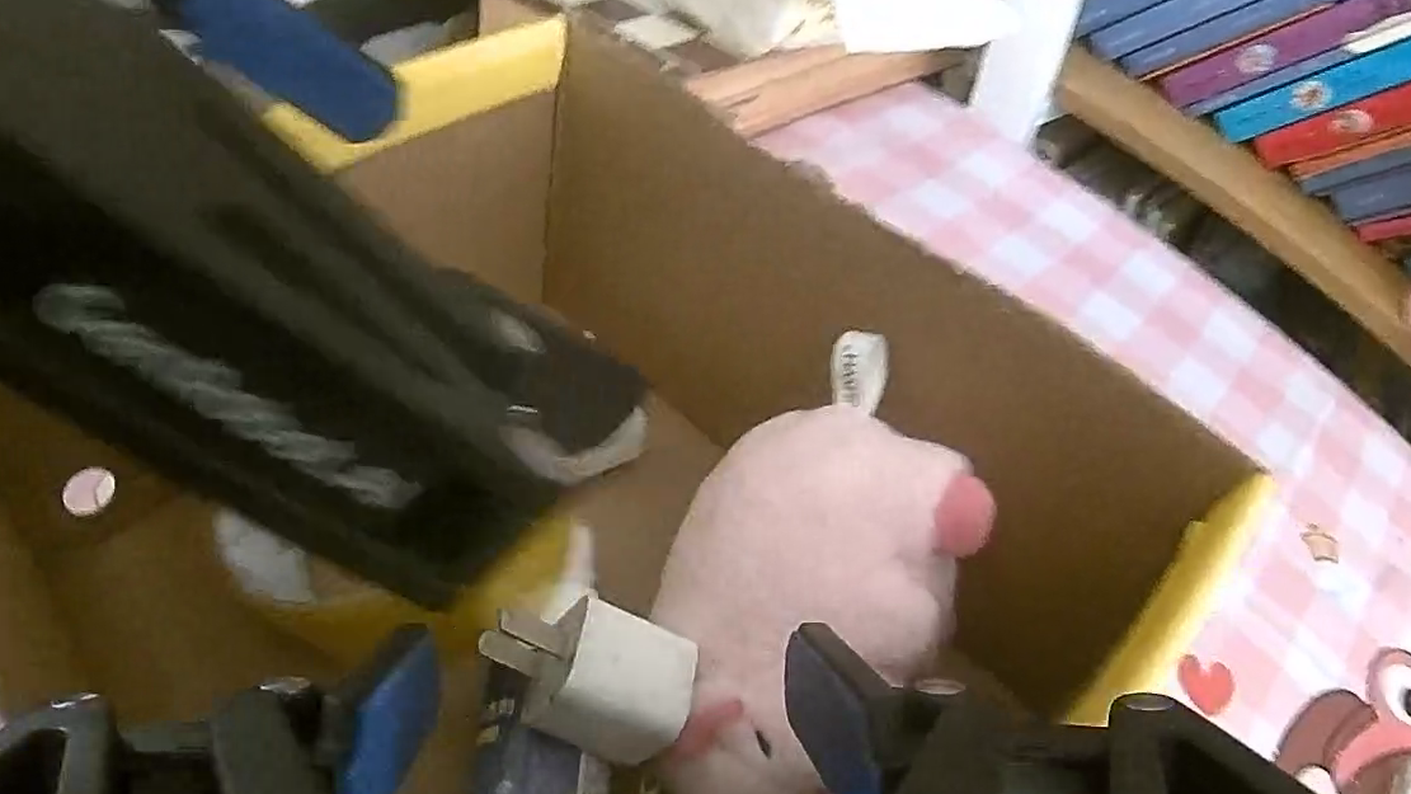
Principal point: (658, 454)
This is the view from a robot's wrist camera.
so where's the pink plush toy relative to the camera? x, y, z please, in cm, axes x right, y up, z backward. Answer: (4.9, -3.0, -20.9)
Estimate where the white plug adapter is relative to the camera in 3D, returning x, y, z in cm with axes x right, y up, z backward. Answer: (0.2, -5.3, -19.3)
